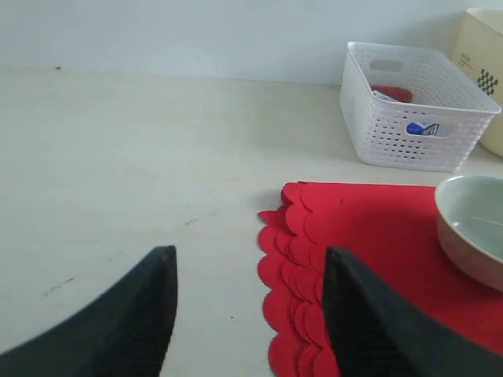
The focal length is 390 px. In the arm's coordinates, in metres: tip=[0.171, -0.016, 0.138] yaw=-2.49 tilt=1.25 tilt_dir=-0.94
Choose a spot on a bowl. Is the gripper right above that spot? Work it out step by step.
Bowl: pixel (468, 200)
Going straight down, the gripper lands: below the image
Gap right in the image ≈ 0.225 m
Gap up in the image ≈ 0.206 m
Image right, in the arm's axes = (cos(yaw), sin(yaw)) = (cos(-2.49), sin(-2.49)) = (-0.795, -0.606)
Image up, in the arm's axes = (-sin(yaw), cos(yaw)) = (0.606, -0.795)
Move = gap right * image right + gap up * image up = 0.225 * (-0.795, -0.606) + 0.206 * (0.606, -0.795) = (-0.054, -0.300) m
Target = tip + move = (0.171, -0.016) + (-0.054, -0.300) = (0.117, -0.316) m
Distance to move = sqrt((-0.054)^2 + (-0.300)^2) = 0.305 m
Lined up (within 0.02 m)? 0.305 >= 0.02, so no
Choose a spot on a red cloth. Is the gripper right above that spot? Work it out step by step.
Red cloth: pixel (383, 221)
Going straight down, the gripper lands: below the image
Gap right in the image ≈ 0.147 m
Gap up in the image ≈ 0.199 m
Image right, in the arm's axes = (cos(yaw), sin(yaw)) = (cos(-2.49), sin(-2.49)) = (-0.795, -0.606)
Image up, in the arm's axes = (-sin(yaw), cos(yaw)) = (0.606, -0.795)
Move = gap right * image right + gap up * image up = 0.147 * (-0.795, -0.606) + 0.199 * (0.606, -0.795) = (0.004, -0.247) m
Target = tip + move = (0.171, -0.016) + (0.004, -0.247) = (0.175, -0.263) m
Distance to move = sqrt(0.004^2 + (-0.247)^2) = 0.247 m
Lined up (within 0.02 m)? 0.247 >= 0.02, so no
